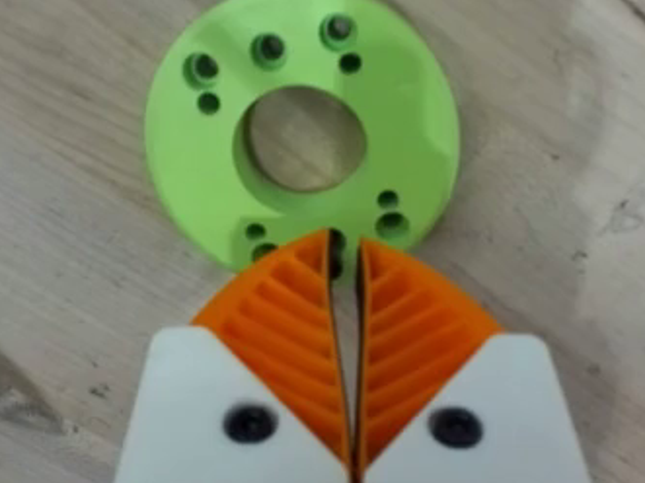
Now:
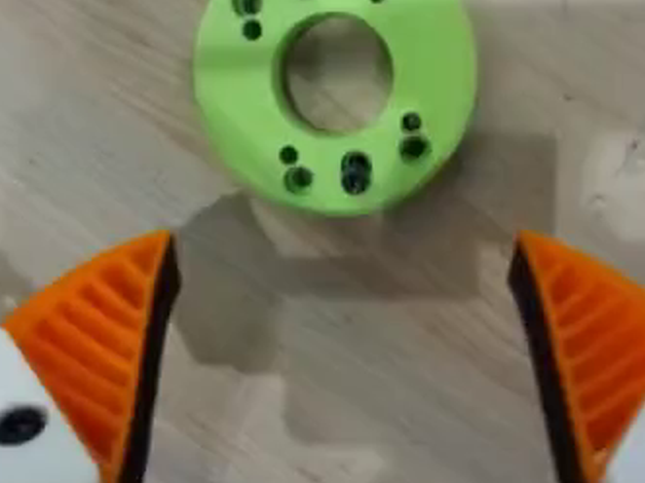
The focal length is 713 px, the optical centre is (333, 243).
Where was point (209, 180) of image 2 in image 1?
[168, 237]
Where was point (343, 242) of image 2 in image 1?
hidden
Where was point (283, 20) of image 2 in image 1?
[243, 93]
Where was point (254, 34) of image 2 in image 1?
[211, 107]
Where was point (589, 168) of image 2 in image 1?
[572, 227]
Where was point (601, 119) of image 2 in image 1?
[588, 179]
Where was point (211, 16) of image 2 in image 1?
[160, 86]
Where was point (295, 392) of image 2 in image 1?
hidden
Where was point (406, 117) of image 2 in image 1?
[380, 190]
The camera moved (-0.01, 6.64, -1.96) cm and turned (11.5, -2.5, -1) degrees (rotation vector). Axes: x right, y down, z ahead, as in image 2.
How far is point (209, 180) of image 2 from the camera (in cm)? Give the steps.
Match in image 1: (168, 237)
Lens distortion: small
Corrected for the turn = (168, 237) rotated by (-11.5, 2.5, 1) degrees = (197, 379)
Shift in y = 379 − 180 = 199 px
Pixels from centre = 379 − 243 = 136 px
Depth = (focal length × move down − pixels from centre × move ahead) / shift = (713 × 6.64 − 136 × (-1.96)) / 199 = (4734.32 − (-266.56)) / 199 = 5000.88 / 199 = 25.1 cm
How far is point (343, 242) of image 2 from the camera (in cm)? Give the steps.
Match in image 1: hidden, so can't triangulate
Estimated depth ≈ 25.0 cm
